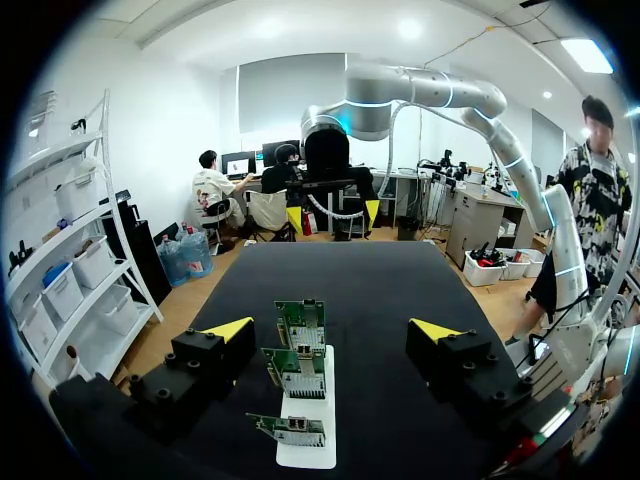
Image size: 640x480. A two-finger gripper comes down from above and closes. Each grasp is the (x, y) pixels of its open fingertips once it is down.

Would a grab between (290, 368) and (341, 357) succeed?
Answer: No

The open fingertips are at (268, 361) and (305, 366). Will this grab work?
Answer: No

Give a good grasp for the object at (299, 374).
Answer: [[262, 357], [331, 361]]

